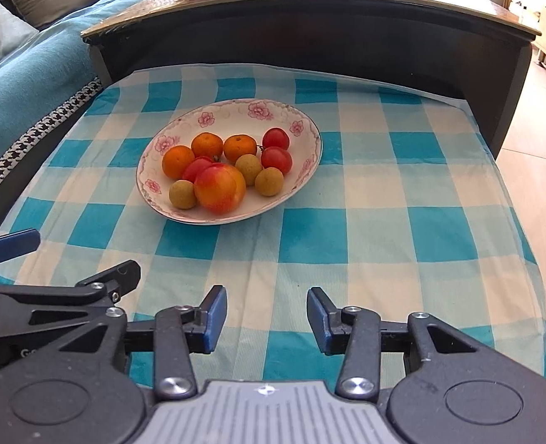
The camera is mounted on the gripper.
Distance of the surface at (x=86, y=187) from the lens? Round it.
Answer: 33 centimetres
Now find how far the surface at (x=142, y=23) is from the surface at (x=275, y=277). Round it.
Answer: 38 centimetres
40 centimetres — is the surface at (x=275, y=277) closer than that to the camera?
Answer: yes
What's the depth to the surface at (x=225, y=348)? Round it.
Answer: 21 centimetres
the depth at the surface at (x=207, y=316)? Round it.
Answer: 10 centimetres
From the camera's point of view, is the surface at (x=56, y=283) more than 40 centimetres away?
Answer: no
